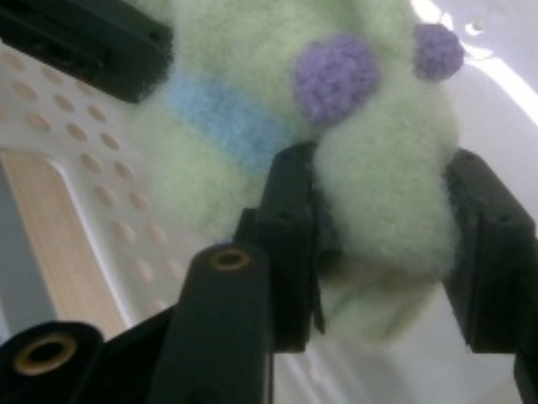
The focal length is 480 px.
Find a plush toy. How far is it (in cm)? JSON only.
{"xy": [310, 62], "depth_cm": 8.4}
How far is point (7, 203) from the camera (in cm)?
12.7
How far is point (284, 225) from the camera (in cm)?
6.8
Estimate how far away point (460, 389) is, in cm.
14.8
